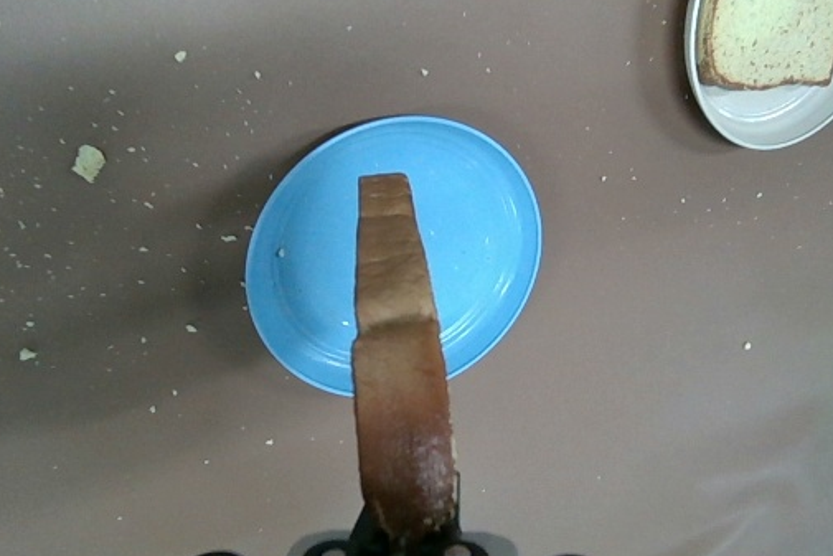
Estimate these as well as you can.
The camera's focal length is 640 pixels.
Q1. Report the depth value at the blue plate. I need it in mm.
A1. ~446 mm

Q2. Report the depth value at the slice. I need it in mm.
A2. ~122 mm

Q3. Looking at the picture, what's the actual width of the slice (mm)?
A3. ~18 mm

